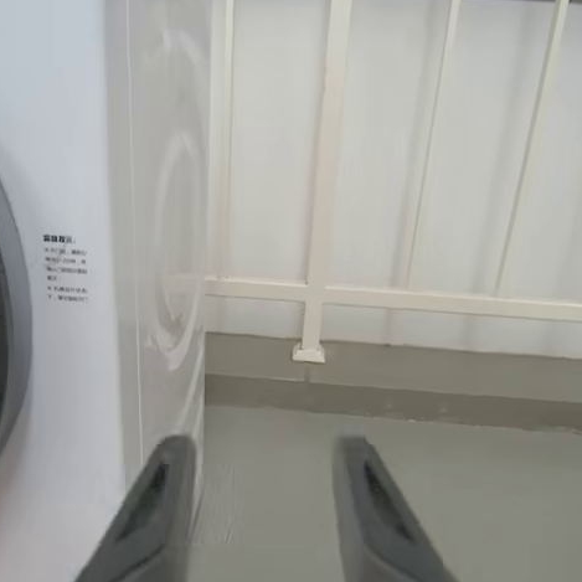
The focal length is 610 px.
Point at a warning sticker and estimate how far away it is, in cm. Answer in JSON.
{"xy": [65, 253], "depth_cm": 42.1}
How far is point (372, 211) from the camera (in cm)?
128.3
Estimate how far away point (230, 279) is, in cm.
129.1
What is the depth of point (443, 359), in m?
1.370
